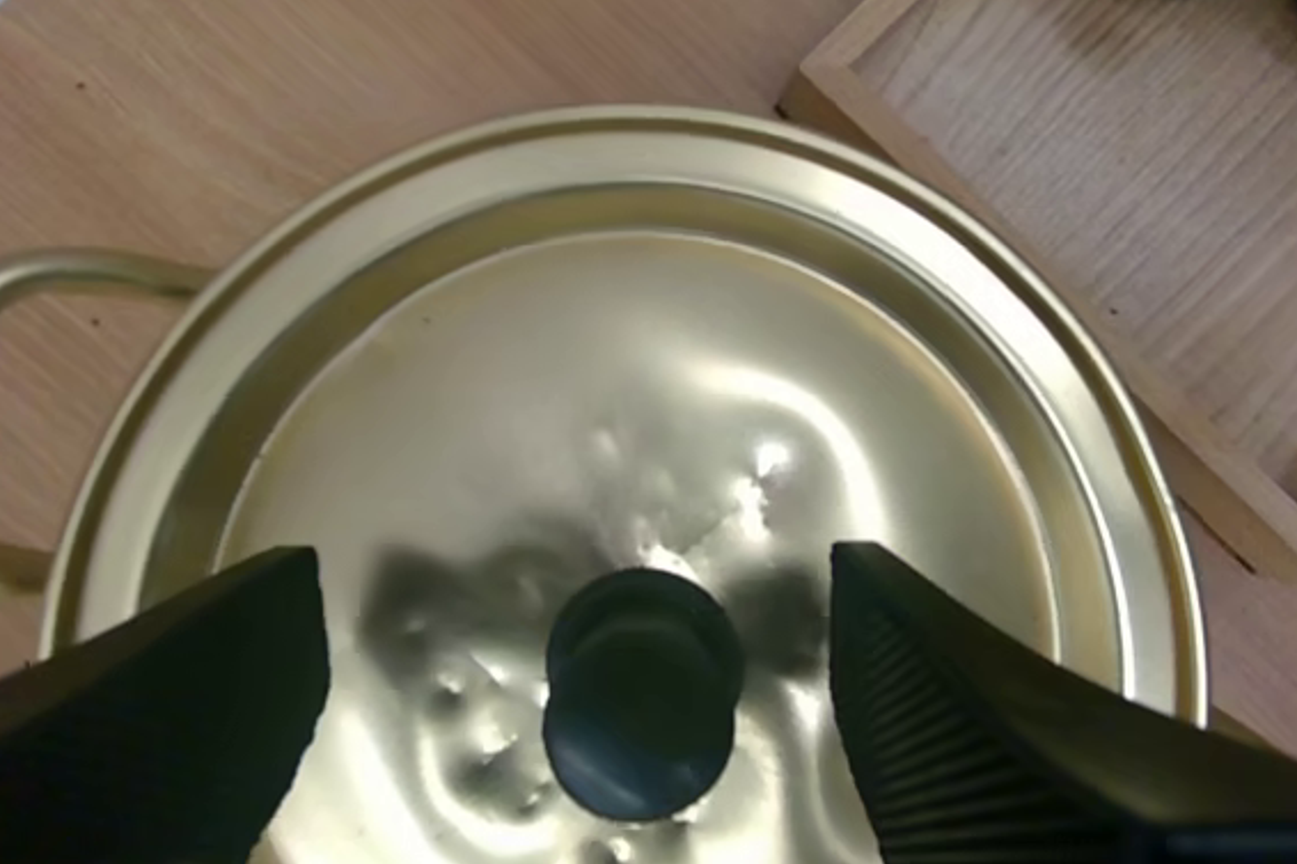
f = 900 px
Give me the longest visible dimension of the black knob at x=642, y=690.
roughly 34 millimeters
Looking at the picture, what's the actual width of the black knob at x=642, y=690?
roughly 23 millimeters
I'd like the distance from the camera to the black knob at x=642, y=690.
roughly 105 millimeters
